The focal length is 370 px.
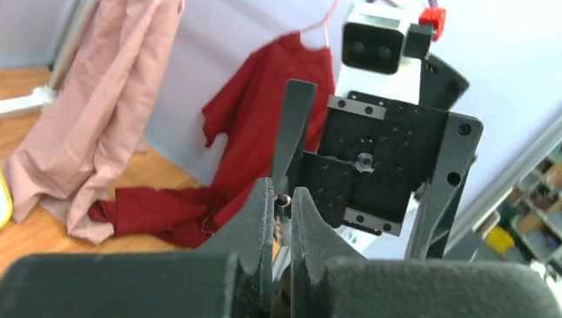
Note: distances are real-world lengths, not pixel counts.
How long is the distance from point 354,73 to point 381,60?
0.078ft

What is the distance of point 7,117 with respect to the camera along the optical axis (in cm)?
66.8

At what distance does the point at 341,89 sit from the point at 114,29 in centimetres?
47.9

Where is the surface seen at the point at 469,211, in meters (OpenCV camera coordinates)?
(0.403, 0.111, 0.793)

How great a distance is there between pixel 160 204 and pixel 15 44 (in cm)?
51.2

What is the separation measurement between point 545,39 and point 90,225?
0.864 metres

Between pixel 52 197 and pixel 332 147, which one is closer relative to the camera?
pixel 332 147

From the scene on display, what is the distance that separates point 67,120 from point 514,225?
5.778 metres

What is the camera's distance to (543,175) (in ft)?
17.069

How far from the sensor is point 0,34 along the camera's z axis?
76.0 cm

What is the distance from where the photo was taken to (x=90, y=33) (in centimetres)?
64.8

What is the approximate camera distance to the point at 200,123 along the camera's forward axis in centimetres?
89.3

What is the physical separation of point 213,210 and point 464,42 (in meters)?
0.594

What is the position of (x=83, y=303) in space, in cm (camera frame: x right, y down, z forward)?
(-1.7, 1.2, 3.2)

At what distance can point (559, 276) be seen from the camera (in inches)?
155.01

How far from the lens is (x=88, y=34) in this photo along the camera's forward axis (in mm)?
654

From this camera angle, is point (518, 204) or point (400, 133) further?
point (518, 204)

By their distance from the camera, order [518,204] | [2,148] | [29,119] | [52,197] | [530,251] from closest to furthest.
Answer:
[52,197]
[2,148]
[29,119]
[530,251]
[518,204]

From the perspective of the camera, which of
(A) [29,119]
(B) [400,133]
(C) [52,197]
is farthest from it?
(A) [29,119]

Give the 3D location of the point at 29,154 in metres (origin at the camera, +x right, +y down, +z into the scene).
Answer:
(-0.366, -0.007, 0.543)

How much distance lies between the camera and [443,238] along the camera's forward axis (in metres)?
0.232

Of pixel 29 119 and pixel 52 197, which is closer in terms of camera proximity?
pixel 52 197

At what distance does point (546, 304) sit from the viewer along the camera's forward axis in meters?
0.032
